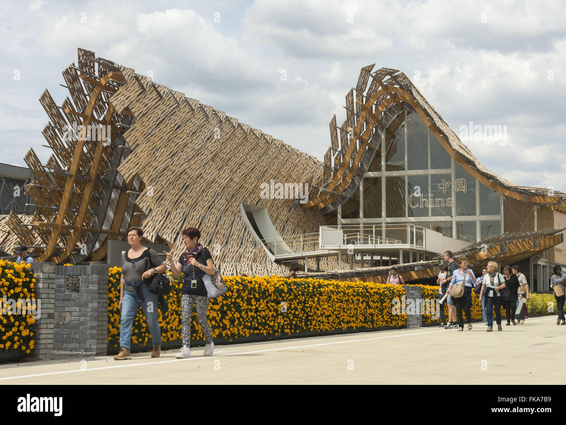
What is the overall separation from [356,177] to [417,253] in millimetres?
6676

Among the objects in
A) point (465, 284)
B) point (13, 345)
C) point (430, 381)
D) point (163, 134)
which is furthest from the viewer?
point (163, 134)

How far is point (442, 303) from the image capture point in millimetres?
15843

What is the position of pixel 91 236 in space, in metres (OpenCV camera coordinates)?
(-8.59, 1.07, 28.96)

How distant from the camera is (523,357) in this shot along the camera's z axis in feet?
26.7

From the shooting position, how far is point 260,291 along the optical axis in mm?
11556

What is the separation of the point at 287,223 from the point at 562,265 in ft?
49.8

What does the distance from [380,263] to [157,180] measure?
1226 cm

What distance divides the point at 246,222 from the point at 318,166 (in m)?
7.97

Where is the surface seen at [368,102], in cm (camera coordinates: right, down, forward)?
(426, -548, 3224)

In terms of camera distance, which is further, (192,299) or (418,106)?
(418,106)

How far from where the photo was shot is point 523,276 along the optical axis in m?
19.3

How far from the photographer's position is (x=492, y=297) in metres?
14.9

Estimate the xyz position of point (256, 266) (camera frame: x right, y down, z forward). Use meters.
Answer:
(-1.16, 2.36, 28.16)

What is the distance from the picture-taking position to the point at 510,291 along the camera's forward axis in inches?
621

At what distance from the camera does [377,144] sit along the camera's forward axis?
34.8m

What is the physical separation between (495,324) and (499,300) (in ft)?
12.0

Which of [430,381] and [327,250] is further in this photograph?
[327,250]

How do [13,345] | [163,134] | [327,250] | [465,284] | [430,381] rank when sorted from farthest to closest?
[327,250]
[163,134]
[465,284]
[13,345]
[430,381]

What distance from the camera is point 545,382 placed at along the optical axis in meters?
5.82

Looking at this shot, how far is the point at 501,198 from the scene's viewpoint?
32.4 metres

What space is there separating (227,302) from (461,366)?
15.2ft

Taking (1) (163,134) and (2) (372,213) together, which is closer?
(1) (163,134)
